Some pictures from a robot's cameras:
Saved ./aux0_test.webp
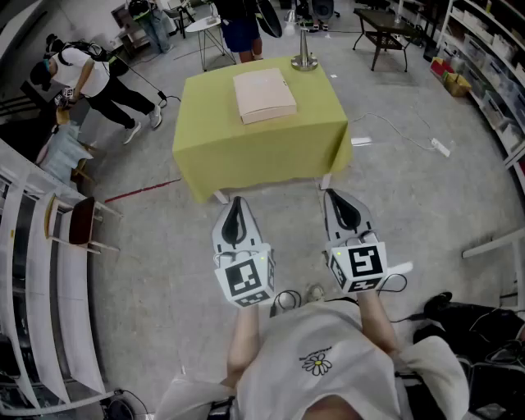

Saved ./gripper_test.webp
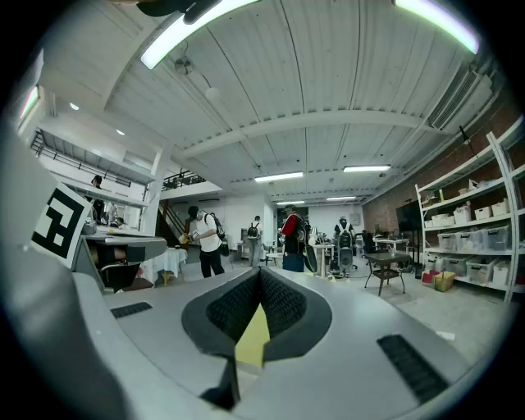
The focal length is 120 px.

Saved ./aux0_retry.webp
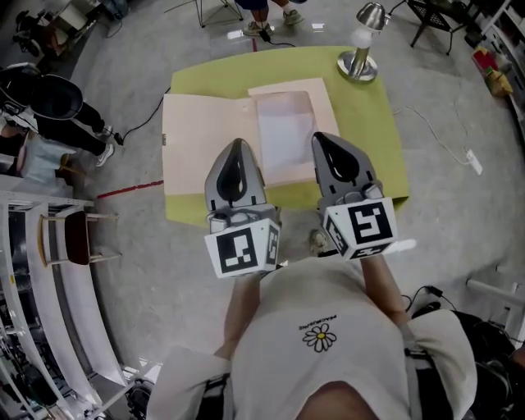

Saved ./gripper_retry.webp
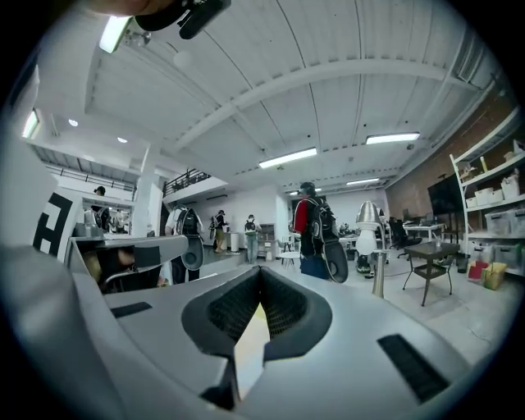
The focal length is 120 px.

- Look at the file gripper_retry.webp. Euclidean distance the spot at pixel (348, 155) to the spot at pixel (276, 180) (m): 2.45
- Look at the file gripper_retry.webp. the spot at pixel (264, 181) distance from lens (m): 4.54
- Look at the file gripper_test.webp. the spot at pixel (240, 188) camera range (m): 4.67
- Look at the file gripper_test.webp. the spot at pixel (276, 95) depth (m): 1.35
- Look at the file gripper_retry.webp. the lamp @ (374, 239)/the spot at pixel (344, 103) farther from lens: spot at pixel (344, 103)
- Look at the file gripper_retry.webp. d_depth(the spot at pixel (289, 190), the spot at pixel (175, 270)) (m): 3.85
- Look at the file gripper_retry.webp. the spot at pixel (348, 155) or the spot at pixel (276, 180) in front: spot at pixel (348, 155)
